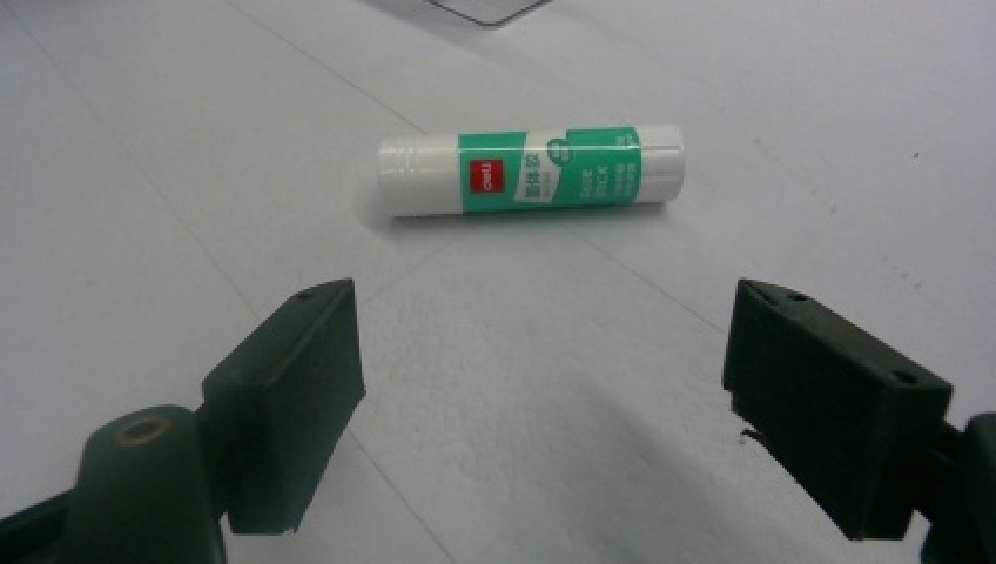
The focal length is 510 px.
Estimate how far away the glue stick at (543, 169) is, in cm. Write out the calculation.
Actual size ≈ 9.6 cm
Opposite edges: (379, 178), (684, 162)
Size in pixels = √((684 − 379)² + (178 − 162)²) = 305 px
Depth = focal length × actual size / size in pixels = 510 × 9.6 / 305 = 16.1 cm
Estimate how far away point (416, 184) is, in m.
0.160
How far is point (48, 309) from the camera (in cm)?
15.5
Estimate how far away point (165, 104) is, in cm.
22.2
